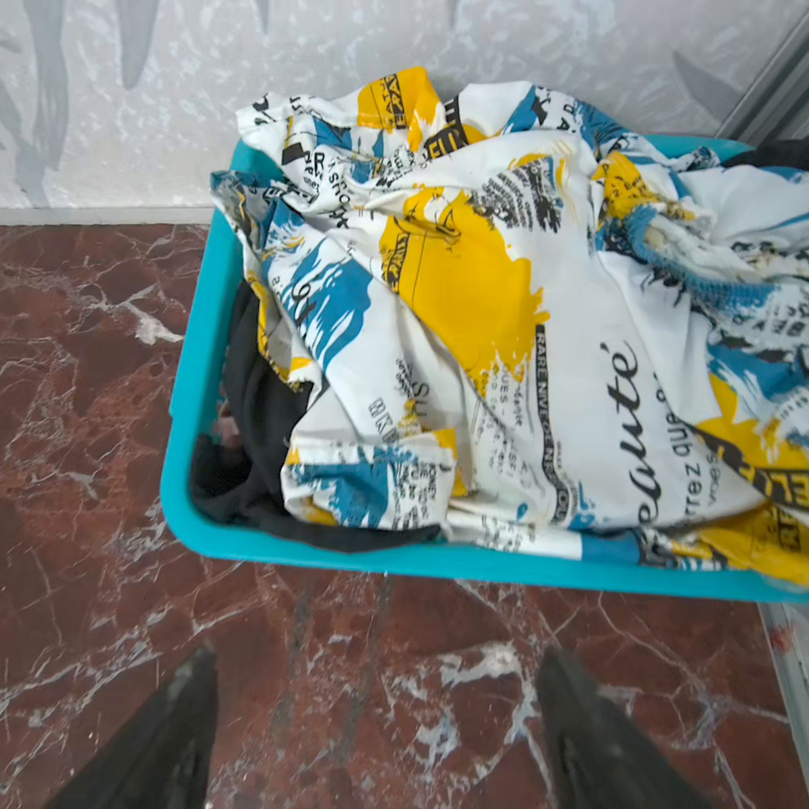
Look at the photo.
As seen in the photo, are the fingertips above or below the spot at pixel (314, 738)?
Above.
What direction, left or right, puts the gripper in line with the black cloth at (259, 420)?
Left.
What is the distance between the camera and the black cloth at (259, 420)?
22.9 cm.
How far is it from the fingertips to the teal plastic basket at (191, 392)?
18.2 cm.
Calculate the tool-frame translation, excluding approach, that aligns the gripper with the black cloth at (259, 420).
Left 5.5 cm and down 2.2 cm.
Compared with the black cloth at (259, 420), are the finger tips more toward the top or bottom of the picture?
Bottom.
